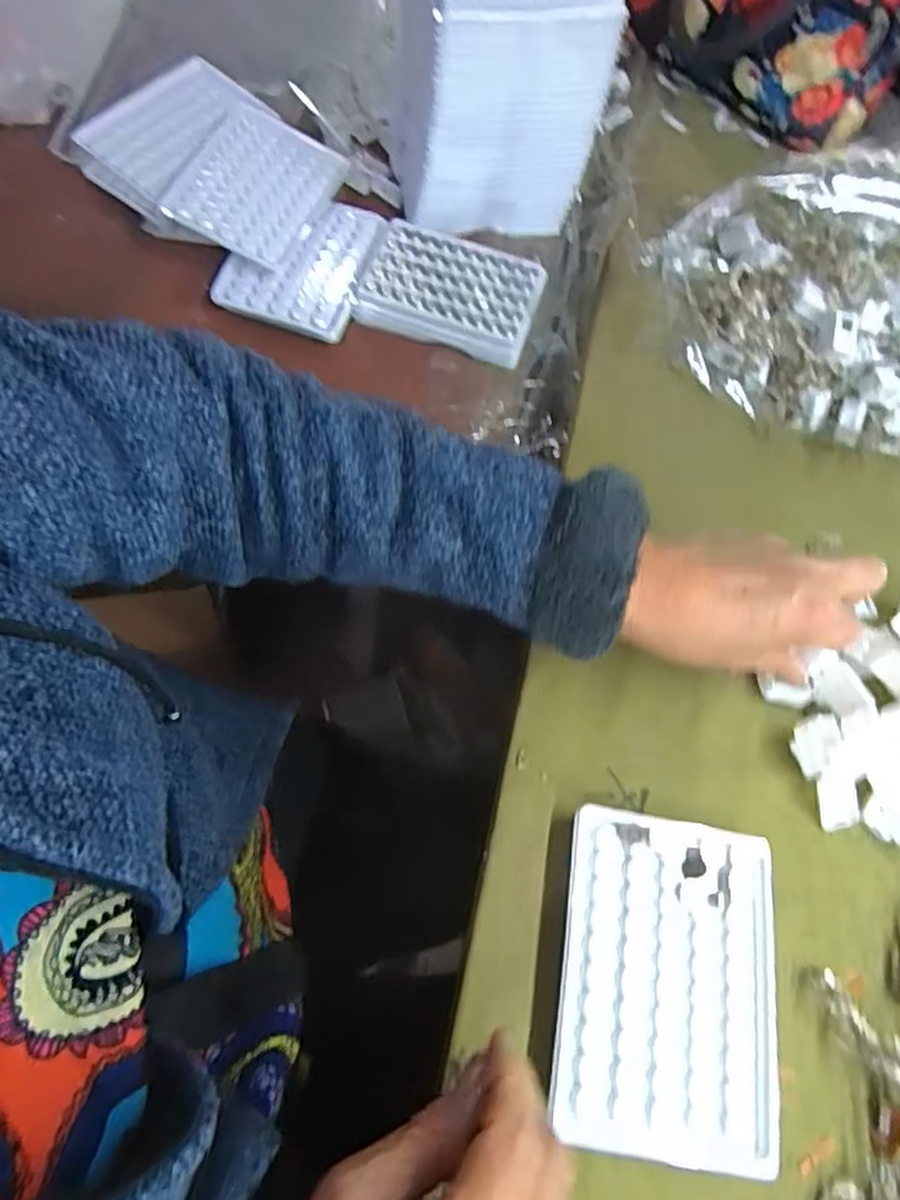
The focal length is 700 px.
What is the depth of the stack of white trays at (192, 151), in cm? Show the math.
Endpoints: (79, 125), (280, 267)
Real span ≈ 18.7 cm
Span in pixels = √((280 − 79)² + (267 − 125)²) = 246 px
Depth = focal length × real span / span in pixels = 700 × 18.7 / 246 = 53.2 cm
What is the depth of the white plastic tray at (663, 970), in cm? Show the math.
Endpoints: (693, 822), (660, 1165)
Real span ≈ 15.2 cm
Span in pixels = √((693 − 660)² + (1165 − 822)²) = 345 px
Depth = focal length × real span / span in pixels = 700 × 15.2 / 345 = 30.8 cm
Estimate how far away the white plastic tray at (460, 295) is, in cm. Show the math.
Endpoints: (364, 266), (534, 319)
Real span ≈ 13.3 cm
Span in pixels = √((534 − 364)² + (319 − 266)²) = 178 px
Depth = focal length × real span / span in pixels = 700 × 13.3 / 178 = 52.3 cm
